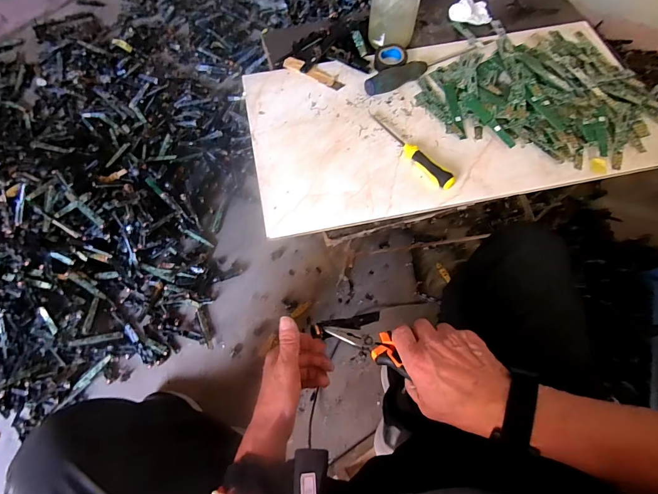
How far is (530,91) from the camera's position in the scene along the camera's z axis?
19.84 inches

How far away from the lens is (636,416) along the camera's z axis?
11.15 inches

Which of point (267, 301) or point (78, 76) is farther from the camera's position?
point (78, 76)

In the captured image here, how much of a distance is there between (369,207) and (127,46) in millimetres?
1071

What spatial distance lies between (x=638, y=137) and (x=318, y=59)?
18.38 inches

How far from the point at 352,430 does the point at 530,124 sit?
2.131 feet

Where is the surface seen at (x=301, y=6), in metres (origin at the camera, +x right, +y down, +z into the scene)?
(-0.096, -0.811, 1.183)

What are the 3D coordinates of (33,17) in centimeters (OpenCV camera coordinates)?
(-97.0, -75.1, 111.5)

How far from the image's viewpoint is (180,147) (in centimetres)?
95.2

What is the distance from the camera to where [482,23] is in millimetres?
598

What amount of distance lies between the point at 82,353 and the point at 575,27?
3.664 feet

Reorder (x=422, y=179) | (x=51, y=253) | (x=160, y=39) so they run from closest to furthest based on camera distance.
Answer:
(x=422, y=179) < (x=51, y=253) < (x=160, y=39)

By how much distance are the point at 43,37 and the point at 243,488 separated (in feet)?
4.627

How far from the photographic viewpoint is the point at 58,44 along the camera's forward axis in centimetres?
107.7

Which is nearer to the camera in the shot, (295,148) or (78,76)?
(295,148)

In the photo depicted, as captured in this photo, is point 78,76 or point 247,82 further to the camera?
point 78,76

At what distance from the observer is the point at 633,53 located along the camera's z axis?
3.299ft

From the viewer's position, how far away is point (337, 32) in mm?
567

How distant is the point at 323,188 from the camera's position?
473 millimetres

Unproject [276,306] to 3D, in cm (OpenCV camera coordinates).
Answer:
(-12.8, 14.0, 84.7)

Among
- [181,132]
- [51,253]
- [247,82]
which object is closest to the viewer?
[247,82]

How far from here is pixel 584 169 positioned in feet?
1.621

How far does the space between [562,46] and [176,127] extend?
35.28 inches
